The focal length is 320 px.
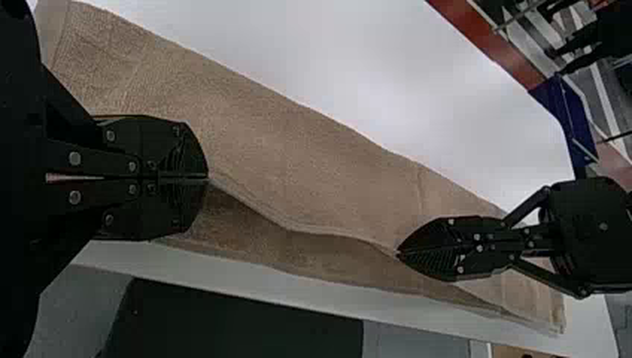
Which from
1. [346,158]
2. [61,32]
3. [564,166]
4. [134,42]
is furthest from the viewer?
[564,166]

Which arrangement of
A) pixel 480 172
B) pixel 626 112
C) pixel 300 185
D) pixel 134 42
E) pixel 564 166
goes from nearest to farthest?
pixel 134 42, pixel 300 185, pixel 480 172, pixel 564 166, pixel 626 112

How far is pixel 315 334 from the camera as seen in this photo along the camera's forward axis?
0.811 meters

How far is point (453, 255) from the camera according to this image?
0.923ft

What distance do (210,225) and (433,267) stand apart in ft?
0.640

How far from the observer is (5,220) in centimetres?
7.8

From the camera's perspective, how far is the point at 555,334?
1.695ft

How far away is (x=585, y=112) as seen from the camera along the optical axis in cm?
226.1

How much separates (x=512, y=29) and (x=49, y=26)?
464.8 centimetres

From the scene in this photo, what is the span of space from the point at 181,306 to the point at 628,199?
2.297 ft

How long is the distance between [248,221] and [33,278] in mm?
191

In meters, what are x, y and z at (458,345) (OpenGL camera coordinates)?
(0.672, -0.793, -1.514)

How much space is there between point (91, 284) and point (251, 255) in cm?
84.1

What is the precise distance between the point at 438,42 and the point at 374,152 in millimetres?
358

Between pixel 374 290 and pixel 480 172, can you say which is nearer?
pixel 374 290

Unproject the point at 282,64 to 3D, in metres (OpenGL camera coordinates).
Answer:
(-0.038, 0.128, -0.365)

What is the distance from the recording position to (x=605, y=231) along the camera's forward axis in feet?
0.777

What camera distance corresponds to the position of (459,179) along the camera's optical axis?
0.506m

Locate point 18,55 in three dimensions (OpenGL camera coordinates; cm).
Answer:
(-7.7, 3.1, -8.2)

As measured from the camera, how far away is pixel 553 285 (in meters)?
0.264

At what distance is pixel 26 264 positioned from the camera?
0.269 feet

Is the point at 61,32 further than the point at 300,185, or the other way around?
the point at 300,185
